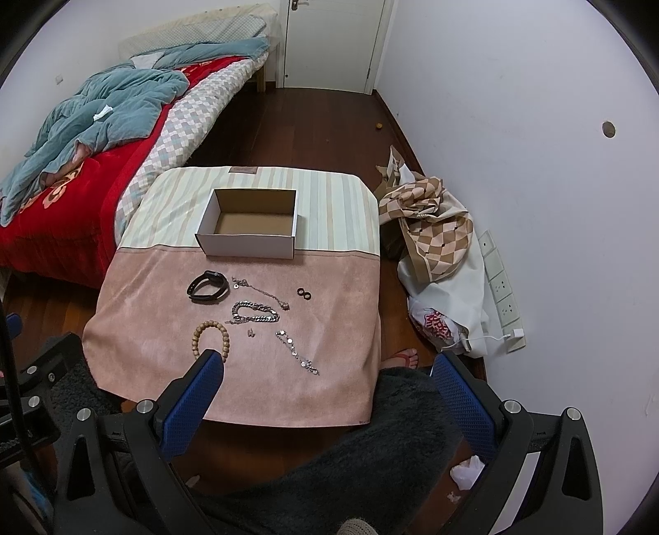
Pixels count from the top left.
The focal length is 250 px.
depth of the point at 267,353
396 millimeters

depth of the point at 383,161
1441 millimeters

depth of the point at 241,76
1058 millimeters

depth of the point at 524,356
601 millimeters

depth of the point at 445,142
1035 millimeters

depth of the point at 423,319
816 millimeters

